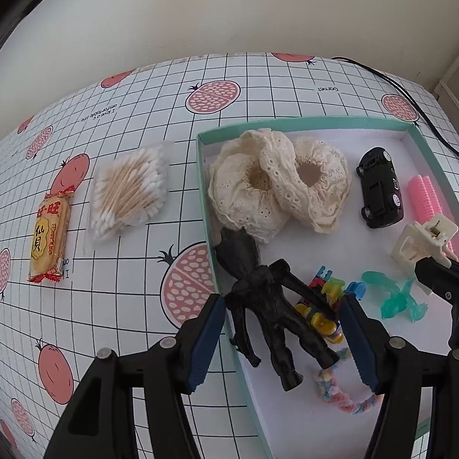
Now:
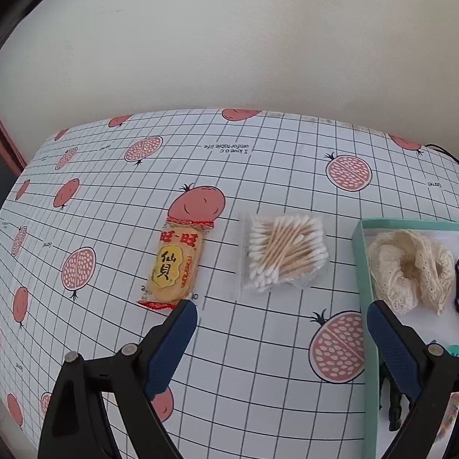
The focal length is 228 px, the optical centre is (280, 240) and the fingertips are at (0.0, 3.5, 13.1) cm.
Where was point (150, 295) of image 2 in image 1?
[33, 271]
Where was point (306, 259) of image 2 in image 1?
[139, 194]
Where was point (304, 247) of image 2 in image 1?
[137, 181]
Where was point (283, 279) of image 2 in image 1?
[119, 221]
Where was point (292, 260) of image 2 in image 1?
[127, 199]
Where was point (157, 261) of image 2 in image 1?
[34, 237]
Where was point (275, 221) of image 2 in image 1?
[114, 165]
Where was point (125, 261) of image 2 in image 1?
[25, 248]
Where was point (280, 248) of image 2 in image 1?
[115, 189]
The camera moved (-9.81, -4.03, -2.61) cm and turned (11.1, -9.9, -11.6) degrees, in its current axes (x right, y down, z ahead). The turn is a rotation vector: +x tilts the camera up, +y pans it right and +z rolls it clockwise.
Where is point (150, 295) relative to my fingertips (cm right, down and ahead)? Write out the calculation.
Same point in image 1: (33, 271)
Lens distortion: too large to triangulate
Depth ≈ 17.5 cm
Right of the camera ≈ -11.5 cm
Down from the camera ≈ 5.0 cm
Offset = (right, down, depth) - fingertips = (-11.5, 5.0, 17.5) - (0.0, 3.5, 13.1) = (-11.5, 1.5, 4.4) cm
If I closed now, would that point be between the fingertips? no
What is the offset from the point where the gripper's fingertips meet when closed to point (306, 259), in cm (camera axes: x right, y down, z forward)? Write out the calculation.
Same point in image 1: (139, 194)
Lens distortion: too large to triangulate
Depth ≈ 19.7 cm
Right of the camera = (x - centre x) · depth / focal length = (306 - 280) · 19.7 / 228 = 2.2 cm
Down from the camera = (y - centre y) · depth / focal length = (259 - 240) · 19.7 / 228 = 1.6 cm
Offset = (right, down, depth) - fingertips = (2.2, 1.6, 19.7) - (0.0, 3.5, 13.1) = (2.2, -1.9, 6.6) cm
If I closed now, would that point be between the fingertips? no
